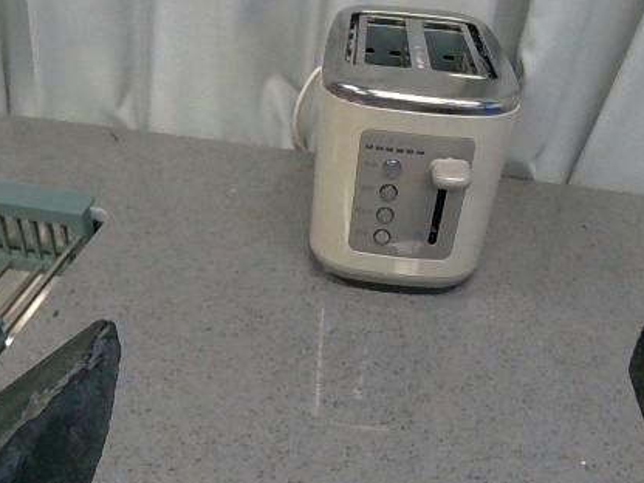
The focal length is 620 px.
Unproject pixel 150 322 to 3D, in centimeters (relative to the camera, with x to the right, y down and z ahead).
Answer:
(-13.7, 6.5, 49.3)

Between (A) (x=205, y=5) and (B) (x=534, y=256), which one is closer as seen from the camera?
(B) (x=534, y=256)

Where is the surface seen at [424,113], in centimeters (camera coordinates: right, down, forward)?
(7.2, -9.0, 43.6)

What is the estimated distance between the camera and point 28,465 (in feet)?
0.240

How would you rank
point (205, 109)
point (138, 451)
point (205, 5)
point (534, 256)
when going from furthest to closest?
point (205, 109), point (205, 5), point (534, 256), point (138, 451)

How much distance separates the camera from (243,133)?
29.99 inches

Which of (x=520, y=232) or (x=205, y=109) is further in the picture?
(x=205, y=109)

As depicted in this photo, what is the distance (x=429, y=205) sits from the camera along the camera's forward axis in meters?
0.476

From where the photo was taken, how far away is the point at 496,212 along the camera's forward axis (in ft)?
2.184

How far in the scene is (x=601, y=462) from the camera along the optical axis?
0.415m

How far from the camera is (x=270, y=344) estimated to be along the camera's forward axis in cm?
48.2

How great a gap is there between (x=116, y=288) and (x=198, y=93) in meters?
0.308

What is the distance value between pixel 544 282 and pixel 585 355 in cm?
9.2

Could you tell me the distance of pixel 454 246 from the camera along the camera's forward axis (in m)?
0.503

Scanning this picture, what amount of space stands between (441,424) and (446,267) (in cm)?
13.7

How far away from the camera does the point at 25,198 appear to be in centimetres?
62.1

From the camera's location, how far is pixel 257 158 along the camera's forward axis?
735 mm

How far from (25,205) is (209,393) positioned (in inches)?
12.45

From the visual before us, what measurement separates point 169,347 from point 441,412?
0.208 metres

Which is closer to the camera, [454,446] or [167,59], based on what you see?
[454,446]

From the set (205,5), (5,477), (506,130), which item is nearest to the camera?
(5,477)

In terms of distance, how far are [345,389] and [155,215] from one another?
0.285m

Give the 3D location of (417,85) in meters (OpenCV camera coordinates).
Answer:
(0.068, -0.112, 0.443)
